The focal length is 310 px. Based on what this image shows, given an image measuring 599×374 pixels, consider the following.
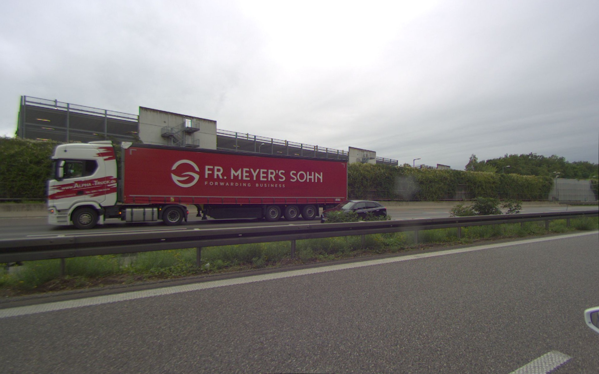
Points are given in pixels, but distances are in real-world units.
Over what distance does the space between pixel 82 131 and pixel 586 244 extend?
67503 millimetres

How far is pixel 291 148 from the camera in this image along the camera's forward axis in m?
76.9

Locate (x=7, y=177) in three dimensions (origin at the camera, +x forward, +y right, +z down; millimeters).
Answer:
(19938, -19139, -741)

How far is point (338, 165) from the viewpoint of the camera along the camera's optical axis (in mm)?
21243

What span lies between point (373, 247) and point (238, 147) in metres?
68.7

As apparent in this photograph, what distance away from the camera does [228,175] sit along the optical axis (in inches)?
682

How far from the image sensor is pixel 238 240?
18.8 feet

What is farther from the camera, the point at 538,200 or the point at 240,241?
the point at 538,200

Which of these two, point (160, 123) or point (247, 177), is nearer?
point (247, 177)

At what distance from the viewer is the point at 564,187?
58.9m

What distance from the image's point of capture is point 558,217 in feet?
46.4

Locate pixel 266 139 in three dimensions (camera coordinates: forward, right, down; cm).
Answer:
(6798, -790, -1057)

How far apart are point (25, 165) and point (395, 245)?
24058 mm

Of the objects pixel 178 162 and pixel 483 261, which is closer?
pixel 483 261

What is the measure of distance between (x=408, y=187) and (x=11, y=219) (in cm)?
3618

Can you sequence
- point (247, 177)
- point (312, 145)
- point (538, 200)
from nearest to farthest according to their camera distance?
1. point (247, 177)
2. point (538, 200)
3. point (312, 145)

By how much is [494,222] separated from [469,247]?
5301mm

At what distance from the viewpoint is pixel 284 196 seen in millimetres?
19167

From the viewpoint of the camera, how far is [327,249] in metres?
7.48

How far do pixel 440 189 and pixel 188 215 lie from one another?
34473 millimetres

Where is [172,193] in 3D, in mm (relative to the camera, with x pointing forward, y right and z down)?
(15882, -6661, 215)

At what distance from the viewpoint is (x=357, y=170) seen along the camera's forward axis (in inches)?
868

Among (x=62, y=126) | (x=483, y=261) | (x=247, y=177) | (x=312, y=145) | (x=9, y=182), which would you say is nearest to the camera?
(x=483, y=261)
